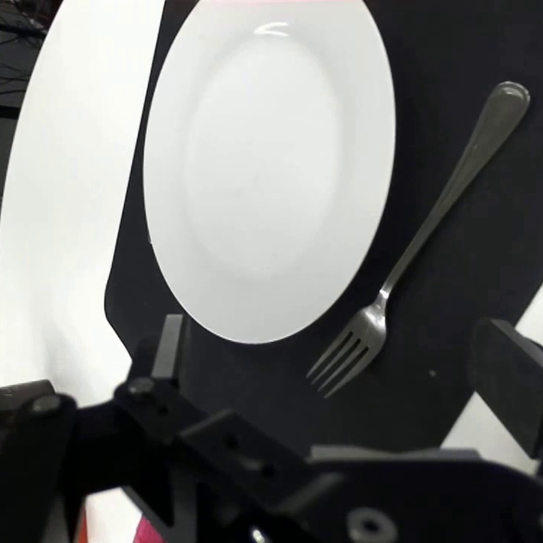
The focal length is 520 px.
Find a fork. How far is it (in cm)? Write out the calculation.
Position in the image: (353, 349)
Edge pixels: (328, 385), (523, 87)
Size in pixels = √((523 - 328)² + (385 - 87)²) = 356 px
True size ≈ 18.4 cm
Depth = focal length · true size / size in pixels = 520 · 18.4 / 356 = 26.9 cm
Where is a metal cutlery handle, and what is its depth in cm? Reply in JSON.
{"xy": [507, 102], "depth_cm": 22.5}
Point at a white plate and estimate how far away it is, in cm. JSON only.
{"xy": [269, 148], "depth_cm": 33.9}
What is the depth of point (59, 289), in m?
0.691
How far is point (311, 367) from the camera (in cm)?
32.6
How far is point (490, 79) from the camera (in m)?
0.232
